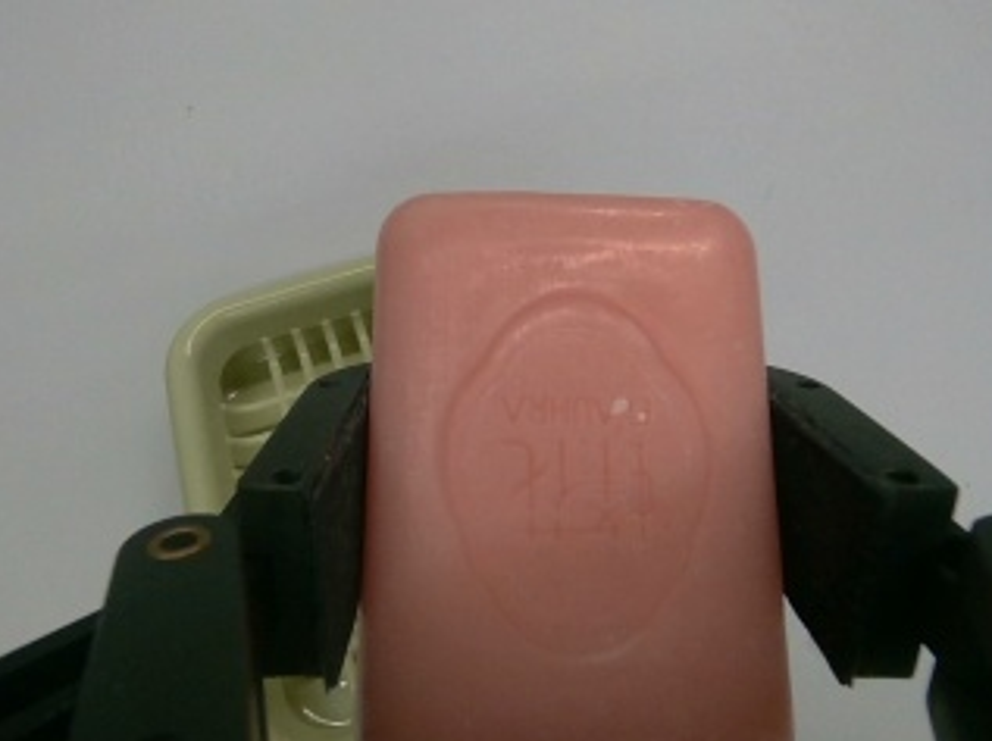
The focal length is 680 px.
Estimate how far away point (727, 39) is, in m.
0.266
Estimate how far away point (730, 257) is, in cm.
8.6
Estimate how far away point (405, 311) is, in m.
0.083
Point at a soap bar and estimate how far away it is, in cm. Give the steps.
Location: (574, 579)
Endpoints: (370, 472), (768, 472)
Apparent span = 768 - 370 = 398 px
Real span ~ 4.8 cm
Depth = focal length * real span / apparent span = 680 * 4.8 / 398 = 8.2 cm
